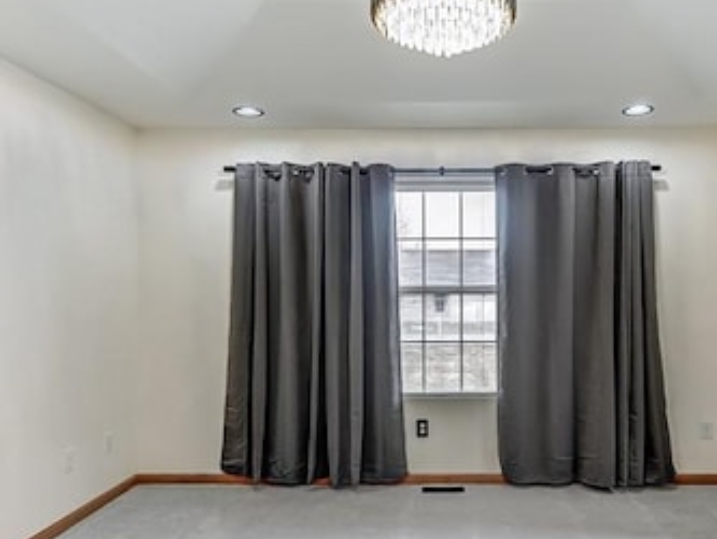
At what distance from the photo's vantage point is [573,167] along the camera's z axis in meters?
4.11

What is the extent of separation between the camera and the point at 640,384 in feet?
12.9

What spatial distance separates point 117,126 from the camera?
4.40 meters

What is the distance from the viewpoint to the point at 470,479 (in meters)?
4.25

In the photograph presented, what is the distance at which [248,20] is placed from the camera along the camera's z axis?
3.11 m

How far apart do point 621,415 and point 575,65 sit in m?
2.09

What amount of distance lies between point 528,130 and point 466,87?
2.93 feet

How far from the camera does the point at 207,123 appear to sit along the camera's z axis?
4431 millimetres

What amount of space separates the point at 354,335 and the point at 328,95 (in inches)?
55.9

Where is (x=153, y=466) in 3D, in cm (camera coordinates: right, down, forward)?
(-130, 129, 454)

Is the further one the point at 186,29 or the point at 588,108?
the point at 588,108

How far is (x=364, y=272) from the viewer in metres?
4.28

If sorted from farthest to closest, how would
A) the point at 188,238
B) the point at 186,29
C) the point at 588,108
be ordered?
the point at 188,238 > the point at 588,108 > the point at 186,29

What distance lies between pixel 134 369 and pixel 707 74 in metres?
3.82

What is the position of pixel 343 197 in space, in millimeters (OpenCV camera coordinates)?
(-75, -450, 4305)

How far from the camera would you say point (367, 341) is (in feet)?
14.0

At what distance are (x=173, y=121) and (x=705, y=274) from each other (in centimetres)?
351

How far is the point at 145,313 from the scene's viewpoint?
4.59 m

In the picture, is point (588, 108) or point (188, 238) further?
point (188, 238)

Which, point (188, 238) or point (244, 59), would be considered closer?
point (244, 59)

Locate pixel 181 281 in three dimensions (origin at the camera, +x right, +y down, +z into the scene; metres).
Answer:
(-1.12, 0.08, 4.57)

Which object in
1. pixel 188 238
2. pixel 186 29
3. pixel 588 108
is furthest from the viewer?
pixel 188 238

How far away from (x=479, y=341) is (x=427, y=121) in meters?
1.46
